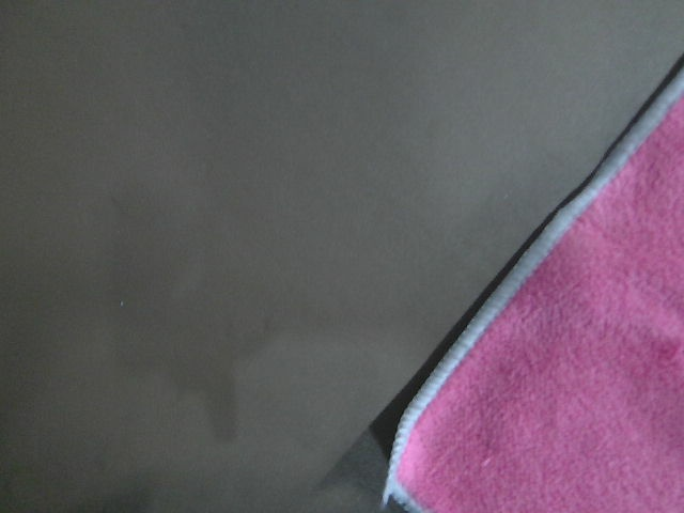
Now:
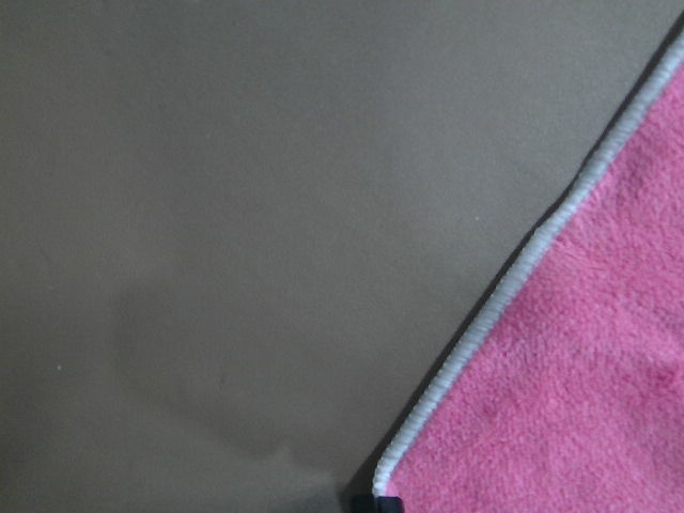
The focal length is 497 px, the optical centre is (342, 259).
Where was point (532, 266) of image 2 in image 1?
[553, 243]
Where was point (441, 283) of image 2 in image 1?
[470, 253]
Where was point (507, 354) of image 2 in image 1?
[525, 320]
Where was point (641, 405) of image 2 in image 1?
[644, 374]
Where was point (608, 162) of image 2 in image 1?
[629, 154]
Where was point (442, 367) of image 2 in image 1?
[466, 328]
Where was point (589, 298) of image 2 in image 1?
[603, 275]
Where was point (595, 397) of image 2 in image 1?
[602, 364]
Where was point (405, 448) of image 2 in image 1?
[429, 399]
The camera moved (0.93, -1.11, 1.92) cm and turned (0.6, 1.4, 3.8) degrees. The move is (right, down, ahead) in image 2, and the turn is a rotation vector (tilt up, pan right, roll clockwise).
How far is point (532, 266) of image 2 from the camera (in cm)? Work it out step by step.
Same point in image 1: (553, 243)
Lens distortion: small
With the camera's turn undone = (553, 243) rotated by (-0.6, -1.4, -3.8) degrees = (537, 235)
Shift in y = 235 - 266 = -31 px
Pixels from centre = 235 - 259 = -24 px
Depth = (focal length * move down - pixels from centre * move ahead) / shift = (497 * (-1.11) - (-24) * 1.92) / (-31) = (-551.67 - (-46.08)) / (-31) = -505.59 / (-31) = 16.3 cm
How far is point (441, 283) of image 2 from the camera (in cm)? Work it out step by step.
Same point in image 1: (470, 253)
Lens distortion: small
With the camera's turn undone = (470, 253) rotated by (-0.6, -1.4, -3.8) degrees = (457, 250)
Shift in y = 250 - 283 = -33 px
Pixels from centre = 250 - 259 = -9 px
Depth = (focal length * move down - pixels from centre * move ahead) / shift = (497 * (-1.11) - (-9) * 1.92) / (-33) = (-551.67 - (-17.28)) / (-33) = -534.39 / (-33) = 16.2 cm
